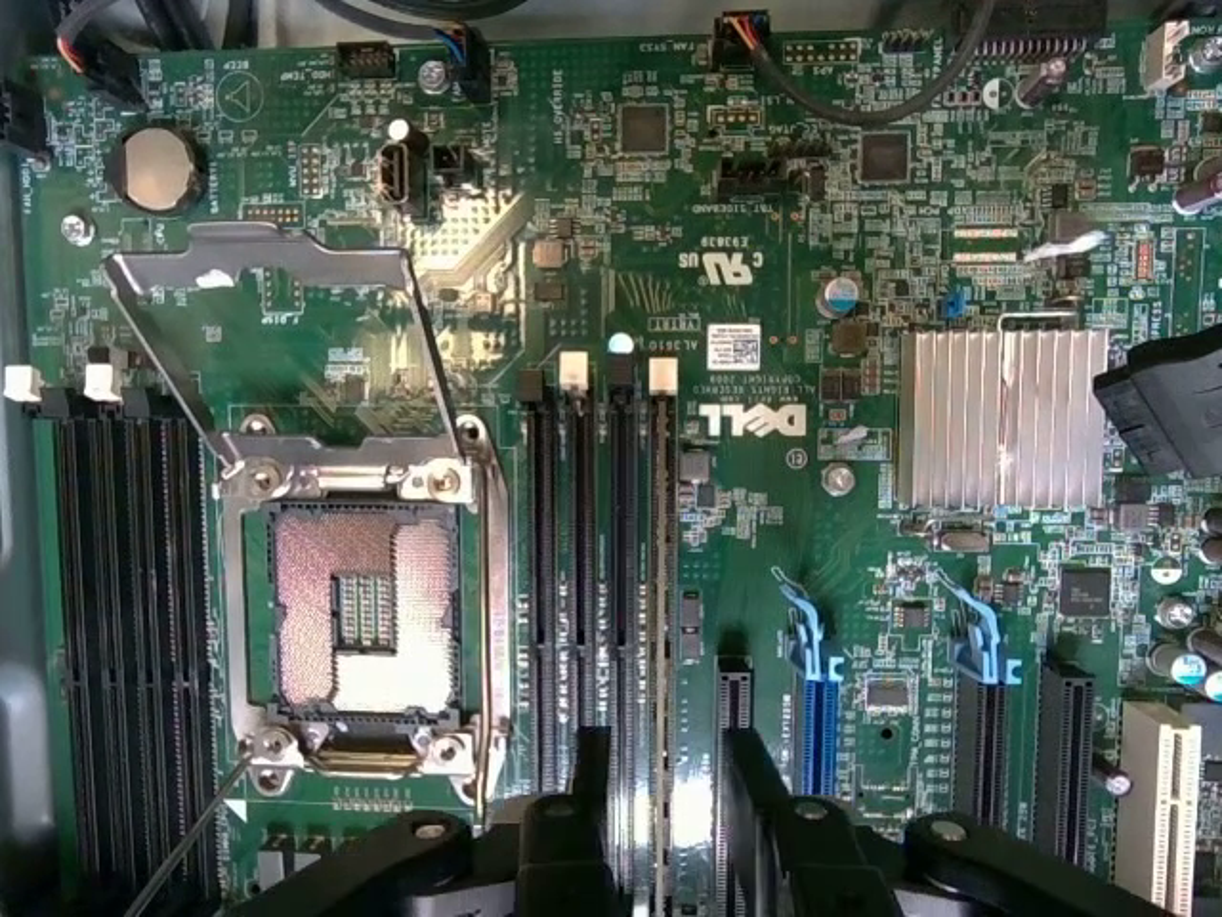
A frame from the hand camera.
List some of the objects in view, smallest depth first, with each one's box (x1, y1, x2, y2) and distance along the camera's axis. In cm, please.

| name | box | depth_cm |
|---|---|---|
| black plastic connector | [1094, 325, 1222, 478] | 12.0 |
| black plastic connector | [710, 10, 771, 71] | 17.3 |
| white expansion slot | [1115, 703, 1201, 915] | 17.4 |
| black plastic connector | [454, 25, 493, 105] | 17.5 |
| silver heatsink | [897, 331, 1107, 510] | 17.5 |
| black plastic connector | [73, 32, 147, 111] | 18.1 |
| black memory slot | [649, 394, 678, 913] | 18.2 |
| black memory slot | [1033, 659, 1094, 867] | 18.3 |
| black plastic connector | [336, 42, 397, 80] | 18.5 |
| blue expansion slot | [800, 680, 840, 797] | 18.6 |
| black memory slot | [955, 674, 1008, 829] | 18.6 |
| black memory slot | [567, 395, 598, 726] | 18.8 |
| green motherboard | [21, 21, 1222, 915] | 18.8 |
| black memory slot | [517, 371, 565, 793] | 18.9 |
| black memory slot | [714, 657, 754, 917] | 18.9 |
| black memory slot | [605, 355, 640, 890] | 19.0 |
| black memory slot | [48, 399, 220, 913] | 19.9 |

